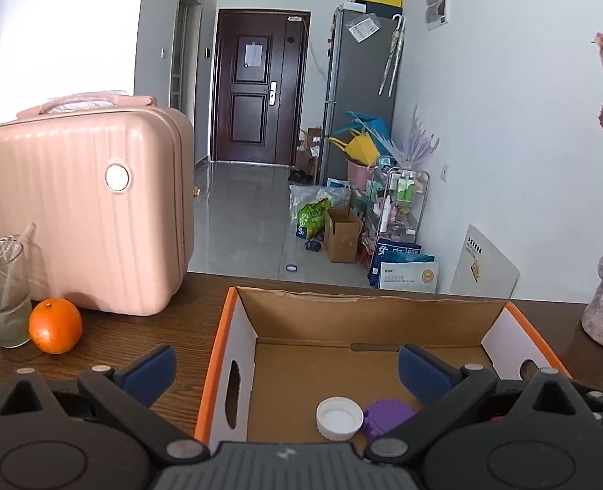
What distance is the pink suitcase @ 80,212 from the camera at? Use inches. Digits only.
12.1
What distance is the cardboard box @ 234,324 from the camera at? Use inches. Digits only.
12.2
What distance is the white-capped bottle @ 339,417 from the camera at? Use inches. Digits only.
10.7
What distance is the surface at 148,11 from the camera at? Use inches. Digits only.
80.5
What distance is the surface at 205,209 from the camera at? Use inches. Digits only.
116.8
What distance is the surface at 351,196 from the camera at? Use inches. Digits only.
102.9
